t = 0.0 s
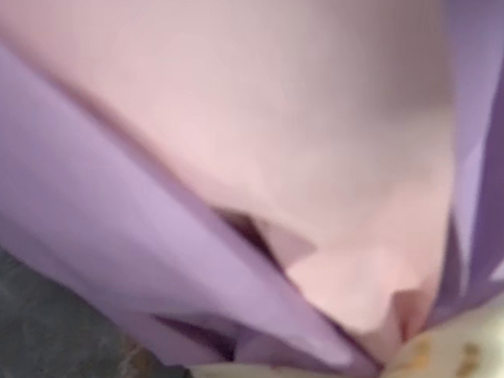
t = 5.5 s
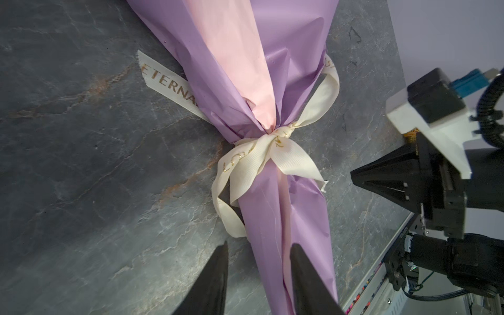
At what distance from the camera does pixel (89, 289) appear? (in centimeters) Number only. 13.3
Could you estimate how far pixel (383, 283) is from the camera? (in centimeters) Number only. 34.8
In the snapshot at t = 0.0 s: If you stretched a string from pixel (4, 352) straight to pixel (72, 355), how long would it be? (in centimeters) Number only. 1.4
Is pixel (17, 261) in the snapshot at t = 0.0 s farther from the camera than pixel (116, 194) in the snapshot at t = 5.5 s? no
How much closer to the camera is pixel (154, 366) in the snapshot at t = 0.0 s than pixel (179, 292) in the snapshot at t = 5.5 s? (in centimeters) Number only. 4.5
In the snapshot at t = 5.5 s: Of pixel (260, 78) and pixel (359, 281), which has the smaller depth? pixel (260, 78)
